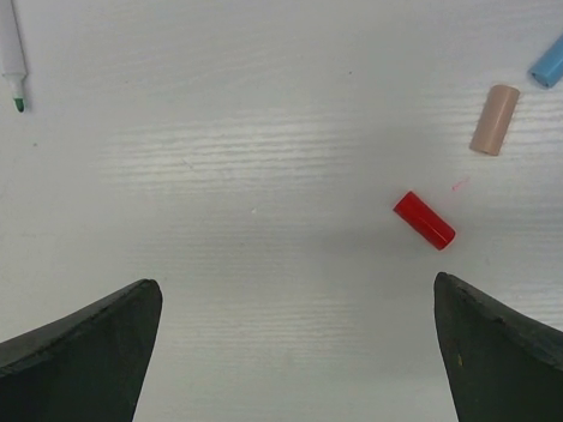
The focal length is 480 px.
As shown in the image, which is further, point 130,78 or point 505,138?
point 130,78

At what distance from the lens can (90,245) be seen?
0.924 feet

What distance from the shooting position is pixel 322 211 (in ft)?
0.789

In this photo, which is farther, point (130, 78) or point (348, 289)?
point (130, 78)

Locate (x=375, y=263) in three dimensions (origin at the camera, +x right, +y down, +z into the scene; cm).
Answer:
(4.7, 2.6, 23.6)

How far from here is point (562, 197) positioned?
20.8 centimetres

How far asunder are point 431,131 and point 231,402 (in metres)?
0.183

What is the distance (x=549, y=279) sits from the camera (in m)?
0.213

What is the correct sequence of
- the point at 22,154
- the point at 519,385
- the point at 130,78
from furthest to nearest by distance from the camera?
the point at 22,154, the point at 130,78, the point at 519,385

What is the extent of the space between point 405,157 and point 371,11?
0.070 metres

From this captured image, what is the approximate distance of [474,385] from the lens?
10.8 cm

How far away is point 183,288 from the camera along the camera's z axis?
0.268m

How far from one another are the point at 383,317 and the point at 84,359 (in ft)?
0.548

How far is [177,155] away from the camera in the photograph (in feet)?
0.851

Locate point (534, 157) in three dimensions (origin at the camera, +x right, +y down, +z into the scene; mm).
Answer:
(116, -25, 210)

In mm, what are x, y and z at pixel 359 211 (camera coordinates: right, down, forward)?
(39, 0, 235)

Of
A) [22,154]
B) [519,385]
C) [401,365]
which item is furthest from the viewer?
[22,154]

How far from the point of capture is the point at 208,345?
268 mm

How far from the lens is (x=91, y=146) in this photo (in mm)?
273

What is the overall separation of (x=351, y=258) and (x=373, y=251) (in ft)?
0.040

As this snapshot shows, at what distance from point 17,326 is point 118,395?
227 mm

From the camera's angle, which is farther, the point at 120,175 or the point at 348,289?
the point at 120,175

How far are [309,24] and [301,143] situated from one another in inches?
2.25
